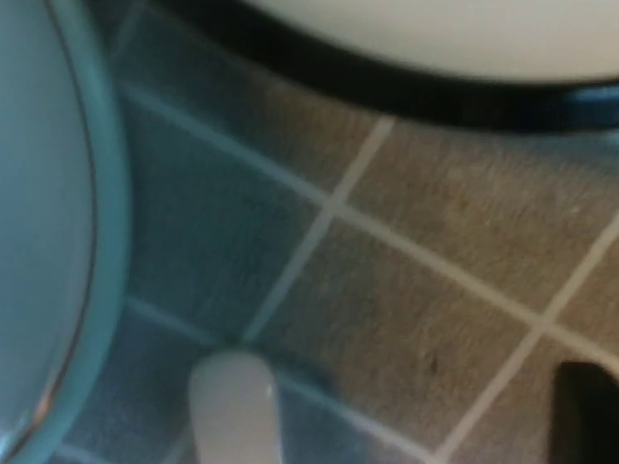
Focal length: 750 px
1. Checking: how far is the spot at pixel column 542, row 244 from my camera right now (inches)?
about 5.6 in
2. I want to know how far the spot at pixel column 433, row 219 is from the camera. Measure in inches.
about 5.6 in
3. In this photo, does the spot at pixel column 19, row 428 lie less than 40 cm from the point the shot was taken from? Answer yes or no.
yes
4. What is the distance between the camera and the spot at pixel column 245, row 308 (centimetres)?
about 15.2 cm
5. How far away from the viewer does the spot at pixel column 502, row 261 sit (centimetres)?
about 14.4 cm
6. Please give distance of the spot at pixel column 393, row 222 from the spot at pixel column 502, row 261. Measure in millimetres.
about 23 mm
